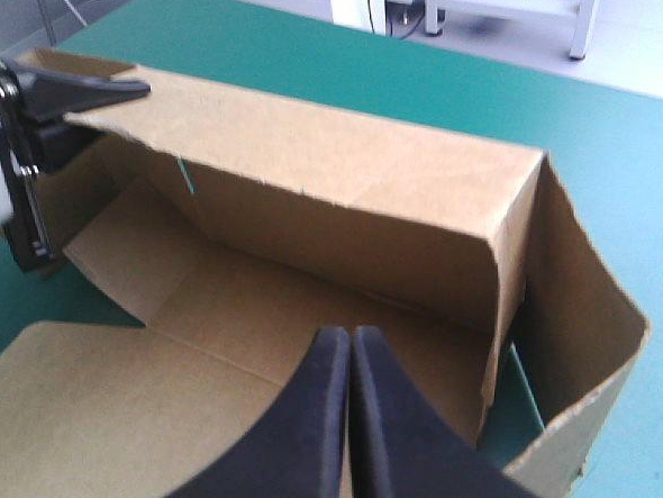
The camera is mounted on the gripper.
In this image, the depth of the floor at pixel <265, 313> is roughly 18.0 in.
The distance separating the point at <314, 370> and the floor at pixel <265, 313> is roughly 14.4 in.
Relative to the camera, the point at <125, 362> sits at a depth of 17.5 in.
Taking depth into account, the point at <662, 306> and the point at <125, 362> are 16.4 in apart.
The offset in depth of the point at <41, 246> relative to the point at <442, 452> is 12.7 in.
Measured in 3D, the distance from the point at <41, 246> to the point at <442, 452> is 15.3 in.
The point at <626, 254> lies at roughly 18.0 in from the camera.
